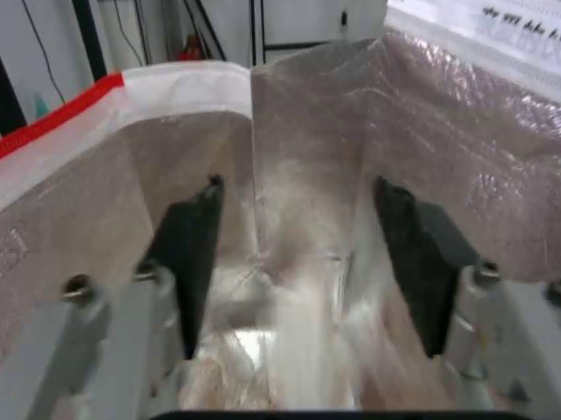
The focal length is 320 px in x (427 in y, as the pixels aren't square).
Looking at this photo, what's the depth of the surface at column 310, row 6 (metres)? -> I'd estimate 2.62 metres.
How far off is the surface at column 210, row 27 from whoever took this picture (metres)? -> Close to 2.47 metres.
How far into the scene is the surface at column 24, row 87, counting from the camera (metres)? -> The camera is 0.86 metres from the surface at column 24, row 87.
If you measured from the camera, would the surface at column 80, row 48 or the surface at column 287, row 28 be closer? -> The surface at column 80, row 48 is nearer.
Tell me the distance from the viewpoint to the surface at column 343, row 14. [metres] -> The camera is 2.67 metres from the surface at column 343, row 14.
